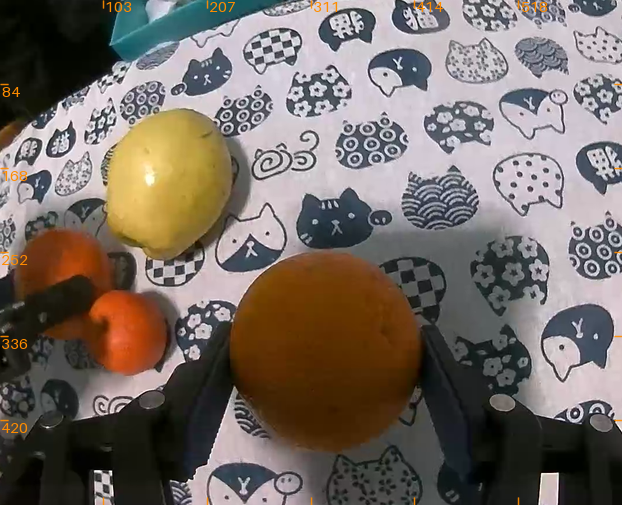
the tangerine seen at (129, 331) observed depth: 6 inches
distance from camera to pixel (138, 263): 8 inches
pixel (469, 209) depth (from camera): 7 inches
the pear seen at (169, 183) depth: 6 inches
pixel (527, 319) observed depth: 6 inches
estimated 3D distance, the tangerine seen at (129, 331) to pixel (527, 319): 7 inches
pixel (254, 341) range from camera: 4 inches
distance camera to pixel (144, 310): 6 inches
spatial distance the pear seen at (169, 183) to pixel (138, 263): 3 inches
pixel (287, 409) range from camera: 4 inches
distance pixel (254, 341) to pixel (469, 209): 5 inches
